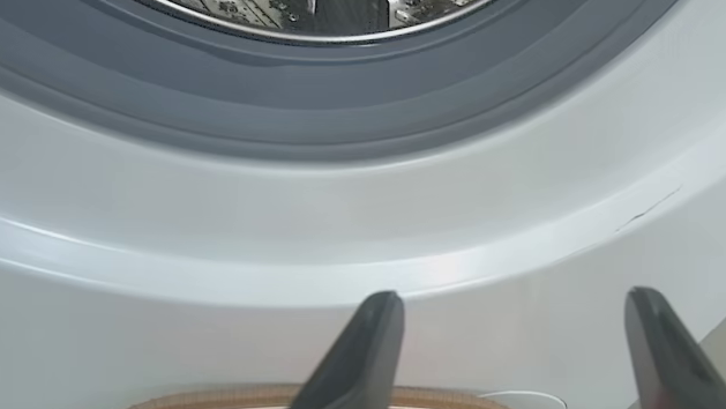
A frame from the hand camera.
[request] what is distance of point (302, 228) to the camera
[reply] roughly 11.7 inches
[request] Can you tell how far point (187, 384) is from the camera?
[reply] roughly 14.4 inches
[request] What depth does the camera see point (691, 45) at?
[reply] roughly 8.4 inches
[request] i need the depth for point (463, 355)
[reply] roughly 13.7 inches
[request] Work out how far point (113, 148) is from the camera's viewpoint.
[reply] roughly 10.5 inches
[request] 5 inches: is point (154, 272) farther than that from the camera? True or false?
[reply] true
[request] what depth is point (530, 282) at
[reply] roughly 11.6 inches
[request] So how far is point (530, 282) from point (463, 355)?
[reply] roughly 3.2 inches
